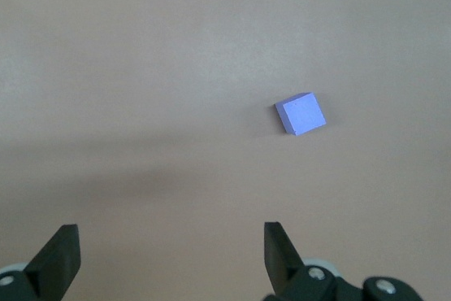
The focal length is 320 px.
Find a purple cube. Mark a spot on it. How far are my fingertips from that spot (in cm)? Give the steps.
Where the fingertips would meet: at (172, 227), depth ~ 16.4 cm
Purple cube: at (301, 114), depth ~ 56.1 cm
Ahead = object depth - fingertip depth = 56.1 - 16.4 = 39.7 cm
Right of the fingertips ~ 20.4 cm
Down from the fingertips ~ -5.7 cm
Distance = sqrt(ahead**2 + right**2 + down**2) = sqrt(39.7**2 + 20.4**2 + (-5.7)**2) = 45.0 cm
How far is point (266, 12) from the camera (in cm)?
60.9
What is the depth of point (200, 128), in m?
0.624
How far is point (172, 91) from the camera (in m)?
0.620
